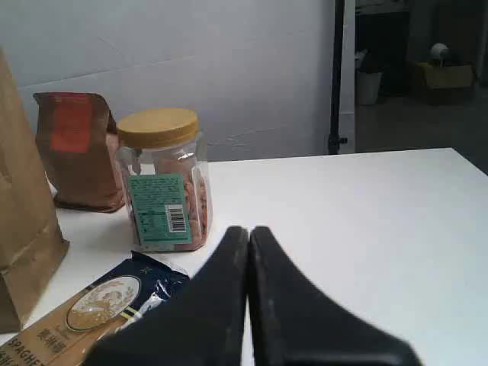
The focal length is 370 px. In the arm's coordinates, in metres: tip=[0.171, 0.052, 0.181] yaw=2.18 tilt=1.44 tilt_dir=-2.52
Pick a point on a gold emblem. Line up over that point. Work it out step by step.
Gold emblem: at (103, 306)
Going straight down, the gripper lands: below the picture
Gap right in the picture ≈ -0.148 m
Gap up in the picture ≈ 0.167 m
Picture right, in the arm's axes = (cos(yaw), sin(yaw)) = (cos(2.18), sin(2.18)) = (-0.572, 0.820)
Picture up, in the arm's axes = (-sin(yaw), cos(yaw)) = (-0.820, -0.572)
Move = gap right · picture right + gap up · picture up = -0.148 · (-0.572, 0.820) + 0.167 · (-0.820, -0.572) = (-0.052, -0.217) m
Target = tip + move = (0.171, 0.052) + (-0.052, -0.217) = (0.119, -0.165) m
Distance to move = √((-0.052)² + (-0.217)²) = 0.223 m
Lined up already (within 0.02 m)? 0.223 ≥ 0.02, so no
